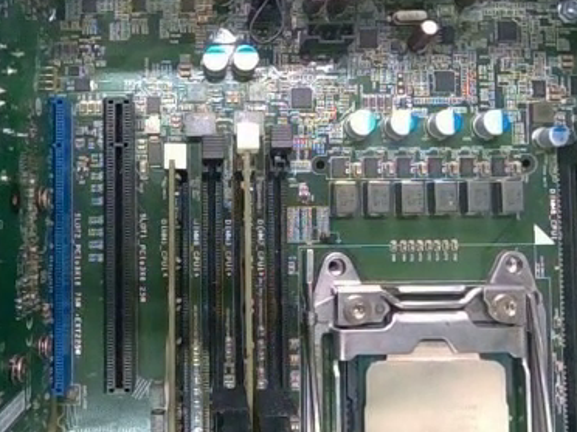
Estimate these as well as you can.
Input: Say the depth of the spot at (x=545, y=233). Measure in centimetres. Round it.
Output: 21 centimetres.
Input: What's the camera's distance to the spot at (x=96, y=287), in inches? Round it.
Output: 7 inches.
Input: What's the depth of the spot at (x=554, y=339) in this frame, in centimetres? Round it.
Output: 21 centimetres.
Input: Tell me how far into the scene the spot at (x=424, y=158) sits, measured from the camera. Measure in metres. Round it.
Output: 0.20 metres.
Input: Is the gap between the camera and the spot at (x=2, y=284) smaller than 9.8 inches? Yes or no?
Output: Yes.
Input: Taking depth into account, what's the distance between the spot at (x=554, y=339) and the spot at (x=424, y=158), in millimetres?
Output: 71 millimetres.
